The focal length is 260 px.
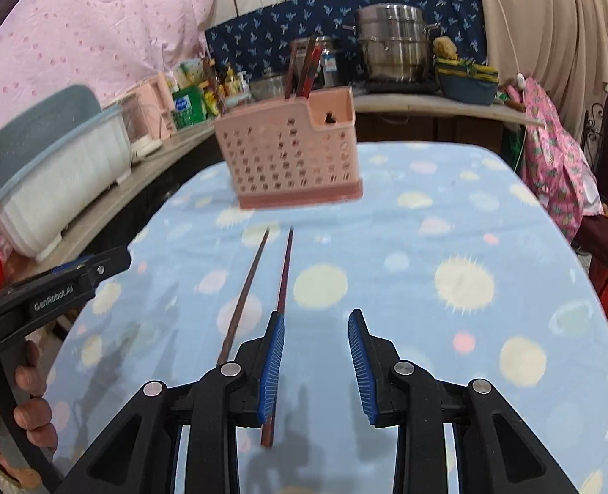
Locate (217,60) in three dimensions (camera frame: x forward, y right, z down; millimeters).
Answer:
(1148, -496, -1052)

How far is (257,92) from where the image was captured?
0.951 metres

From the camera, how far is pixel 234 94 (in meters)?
1.088

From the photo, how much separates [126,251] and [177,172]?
0.685 metres

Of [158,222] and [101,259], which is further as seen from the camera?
[158,222]

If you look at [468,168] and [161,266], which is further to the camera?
[468,168]

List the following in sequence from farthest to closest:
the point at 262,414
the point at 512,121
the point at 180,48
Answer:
the point at 180,48, the point at 512,121, the point at 262,414

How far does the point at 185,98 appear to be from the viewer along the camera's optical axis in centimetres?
78.9

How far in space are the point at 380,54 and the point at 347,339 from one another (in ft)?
3.138

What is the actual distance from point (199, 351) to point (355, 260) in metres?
0.177

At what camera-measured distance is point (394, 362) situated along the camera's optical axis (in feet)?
0.260

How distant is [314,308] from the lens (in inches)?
9.00

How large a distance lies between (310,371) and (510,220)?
0.969 feet

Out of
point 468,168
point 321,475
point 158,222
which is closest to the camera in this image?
point 321,475

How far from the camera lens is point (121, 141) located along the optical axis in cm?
47.0

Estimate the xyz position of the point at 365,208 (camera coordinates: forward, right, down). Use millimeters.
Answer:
(327, 78, -49)

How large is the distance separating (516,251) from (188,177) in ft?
2.875

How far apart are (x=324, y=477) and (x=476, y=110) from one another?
2.964ft

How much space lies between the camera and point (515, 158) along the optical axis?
70.4 cm

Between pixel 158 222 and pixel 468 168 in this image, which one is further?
pixel 158 222

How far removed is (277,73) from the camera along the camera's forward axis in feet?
3.038

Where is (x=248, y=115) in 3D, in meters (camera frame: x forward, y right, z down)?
(0.292, -0.069, -0.163)

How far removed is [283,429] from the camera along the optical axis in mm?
152
